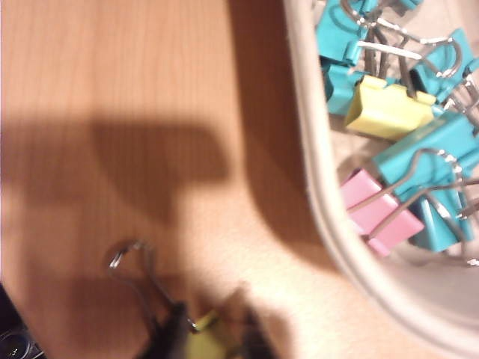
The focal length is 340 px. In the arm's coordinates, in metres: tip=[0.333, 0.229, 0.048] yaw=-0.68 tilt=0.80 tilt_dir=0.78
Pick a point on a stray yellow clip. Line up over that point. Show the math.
Stray yellow clip: at (203, 342)
Spot straight below the gripper: (211, 304)
Error right in the image ≈ -0.001 m
Error up in the image ≈ -0.010 m
Image right, in the arm's axes = (cos(yaw), sin(yaw)) = (cos(-0.68), sin(-0.68)) = (0.778, -0.629)
Image up, in the arm's axes = (-sin(yaw), cos(yaw)) = (0.629, 0.778)
Move = error right × image right + error up × image up = -0.001 × (0.778, -0.629) + (-0.010) × (0.629, 0.778) = (-0.007, -0.007) m
Target = tip + move = (0.333, 0.229) + (-0.007, -0.007) = (0.326, 0.222) m
Length of the move = √((-0.007)² + (-0.007)²) = 0.010 m
Already lined up (within 0.02 m)? 0.010 < 0.02, so yes
